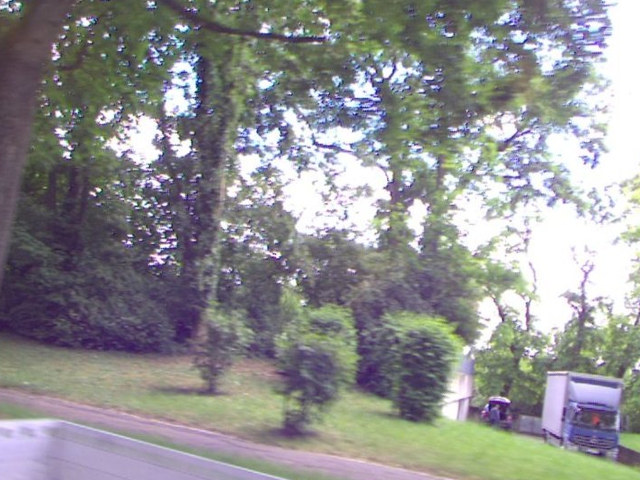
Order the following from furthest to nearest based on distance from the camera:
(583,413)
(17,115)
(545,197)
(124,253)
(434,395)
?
(583,413) > (545,197) > (124,253) > (434,395) > (17,115)

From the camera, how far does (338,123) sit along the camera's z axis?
11012mm

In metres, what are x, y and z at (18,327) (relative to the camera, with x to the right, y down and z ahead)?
(-7.19, 2.03, 21.36)

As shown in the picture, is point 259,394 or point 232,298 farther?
point 232,298

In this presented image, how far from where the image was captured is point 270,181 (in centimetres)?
2427

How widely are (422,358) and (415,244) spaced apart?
304 inches

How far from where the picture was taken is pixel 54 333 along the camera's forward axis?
20.6 m

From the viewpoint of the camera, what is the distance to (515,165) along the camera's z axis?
1123 inches

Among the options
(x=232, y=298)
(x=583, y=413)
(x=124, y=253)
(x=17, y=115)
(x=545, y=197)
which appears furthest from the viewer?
(x=583, y=413)

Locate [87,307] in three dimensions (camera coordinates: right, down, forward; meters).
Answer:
(-5.35, 1.53, 20.60)

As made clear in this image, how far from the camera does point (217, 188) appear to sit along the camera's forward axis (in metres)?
20.4

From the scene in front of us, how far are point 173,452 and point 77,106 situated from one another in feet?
20.9

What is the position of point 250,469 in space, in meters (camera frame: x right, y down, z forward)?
(-0.67, 2.11, 8.33)

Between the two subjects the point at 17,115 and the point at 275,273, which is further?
the point at 275,273

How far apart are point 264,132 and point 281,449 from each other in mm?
15858

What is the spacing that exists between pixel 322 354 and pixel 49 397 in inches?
181

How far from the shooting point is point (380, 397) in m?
19.8

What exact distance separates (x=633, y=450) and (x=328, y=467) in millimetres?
34733

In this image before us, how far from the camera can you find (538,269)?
201 ft

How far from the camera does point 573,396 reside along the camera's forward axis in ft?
130

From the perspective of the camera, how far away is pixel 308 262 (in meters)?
21.9

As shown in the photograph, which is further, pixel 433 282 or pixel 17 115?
pixel 433 282

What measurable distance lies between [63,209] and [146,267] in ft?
8.40
